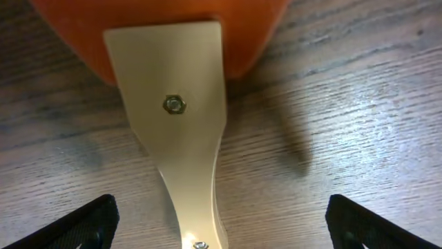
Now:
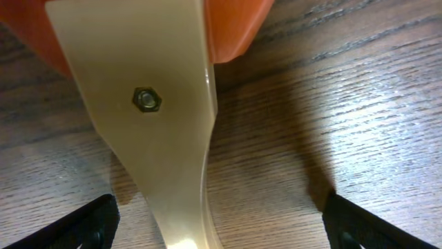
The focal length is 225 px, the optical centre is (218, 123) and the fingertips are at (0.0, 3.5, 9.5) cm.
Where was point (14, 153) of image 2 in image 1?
[51, 146]
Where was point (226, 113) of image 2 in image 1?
[233, 116]
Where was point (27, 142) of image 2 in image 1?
[64, 137]
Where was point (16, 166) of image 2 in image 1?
[52, 157]
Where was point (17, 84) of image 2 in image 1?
[62, 88]
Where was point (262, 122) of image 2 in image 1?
[263, 123]
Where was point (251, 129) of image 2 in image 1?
[253, 129]
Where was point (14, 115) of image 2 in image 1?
[56, 113]
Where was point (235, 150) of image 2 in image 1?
[239, 146]
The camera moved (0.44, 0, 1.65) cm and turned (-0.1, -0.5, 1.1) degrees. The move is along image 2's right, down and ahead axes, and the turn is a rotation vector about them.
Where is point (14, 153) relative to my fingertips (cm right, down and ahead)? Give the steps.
Match in image 1: (51, 146)
Lens distortion: small
With the camera's turn undone = (51, 146) rotated by (0.1, 0.5, -1.1) degrees = (55, 149)
Parallax in x = 55 − 14 = 41 px
Pixels from centre = 55 − 218 = -163 px
Depth = (focal length × move right − pixels from centre × move ahead) ÷ parallax = (225 × 0.44 − (-163) × 1.65) ÷ 41 = (99 − (-268.95)) ÷ 41 = 367.95 ÷ 41 = 9.0 cm
Right of the camera ≈ -8.3 cm
Down from the camera ≈ 1.2 cm
From the fingertips = (right, down, depth) − fingertips = (-8.3, 1.2, 9.0) − (0.0, 3.5, 9.5) = (-8.3, -2.3, -0.5) cm
Would closing now pinch that exact spot? no
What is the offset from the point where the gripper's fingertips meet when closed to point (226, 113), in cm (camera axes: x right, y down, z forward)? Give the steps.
Match in image 1: (233, 116)
Lens distortion: small, but there's too little parallax to triangulate reliably
Depth by eye ≈ 7.8 cm
Right of the camera = (x − centre x) × depth ÷ focal length = (226 − 218) × 7.8 ÷ 225 = 0.3 cm
Down from the camera = (y − centre y) × depth ÷ focal length = (113 − 123) × 7.8 ÷ 225 = -0.3 cm
From the fingertips = (right, down, depth) − fingertips = (0.3, -0.3, 7.8) − (0.0, 3.5, 9.5) = (0.3, -3.8, -1.7) cm
Would closing now pinch that exact spot? no
